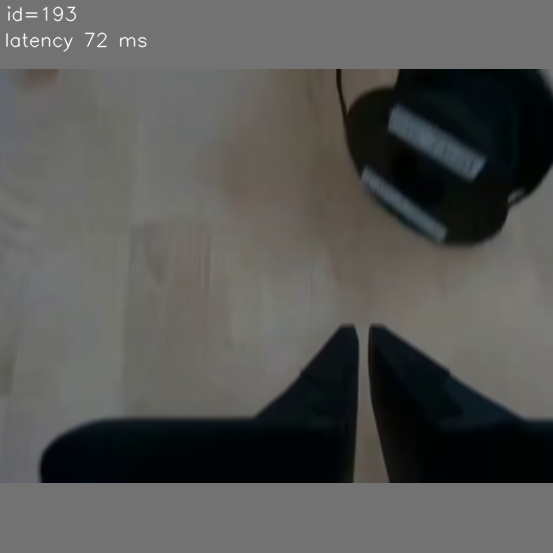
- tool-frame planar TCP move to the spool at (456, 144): Right 3 cm; up 5 cm.
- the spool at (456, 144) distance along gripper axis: 3 cm.
